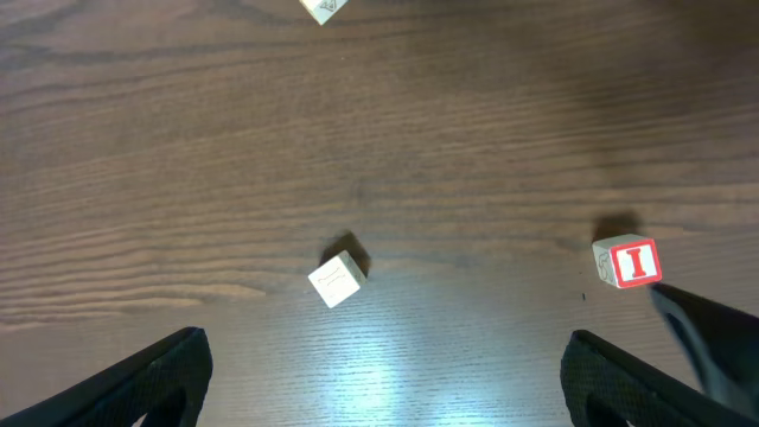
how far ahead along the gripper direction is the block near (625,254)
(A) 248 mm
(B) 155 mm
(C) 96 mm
(B)
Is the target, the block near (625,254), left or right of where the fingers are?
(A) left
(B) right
(B)
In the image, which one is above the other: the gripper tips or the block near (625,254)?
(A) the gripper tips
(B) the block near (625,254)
(B)
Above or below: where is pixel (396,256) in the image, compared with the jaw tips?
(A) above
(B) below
(A)
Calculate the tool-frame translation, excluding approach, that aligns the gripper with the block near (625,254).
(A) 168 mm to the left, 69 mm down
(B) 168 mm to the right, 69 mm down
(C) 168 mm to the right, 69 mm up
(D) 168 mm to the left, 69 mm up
(B)
